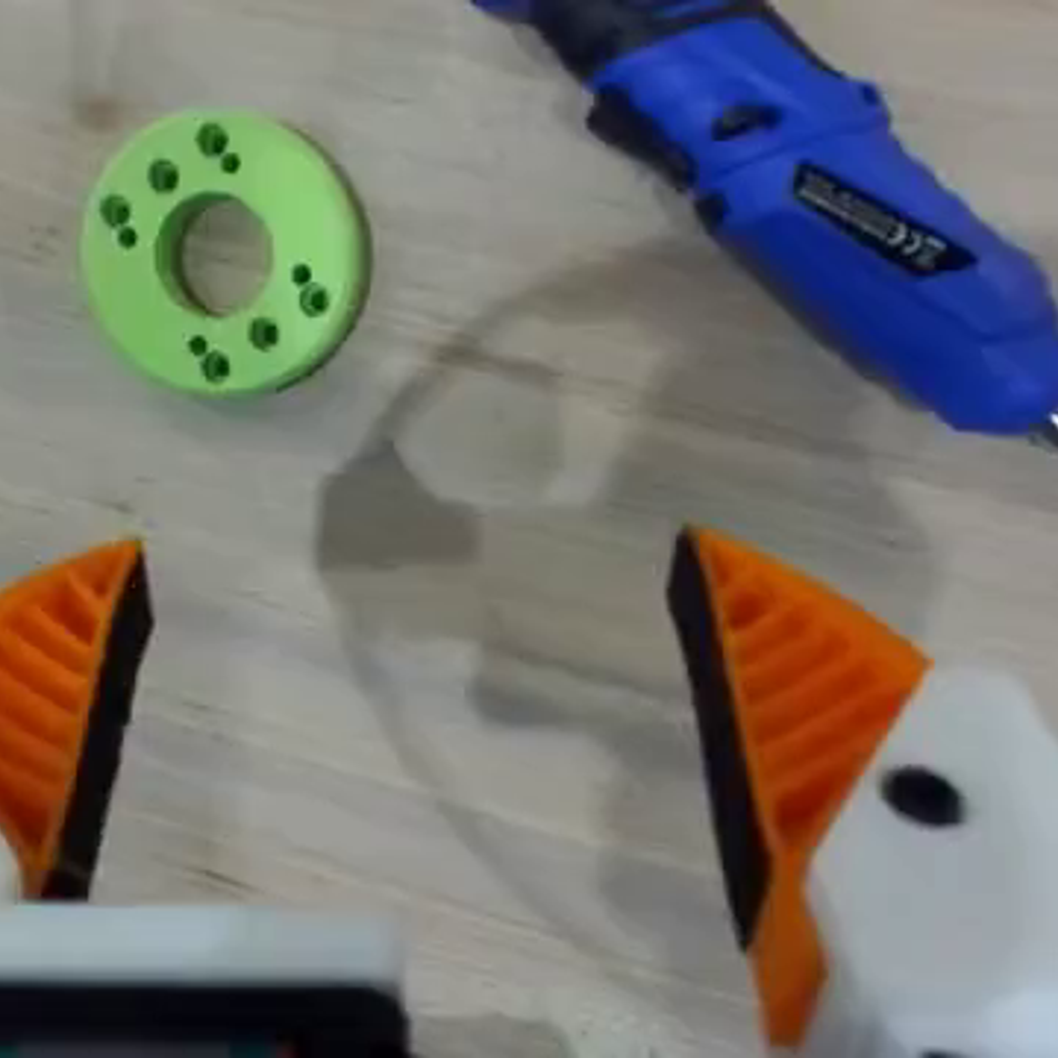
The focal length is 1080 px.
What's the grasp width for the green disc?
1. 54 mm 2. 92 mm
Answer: 2.
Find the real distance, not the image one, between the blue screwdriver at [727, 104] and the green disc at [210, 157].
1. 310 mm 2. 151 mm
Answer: 2.
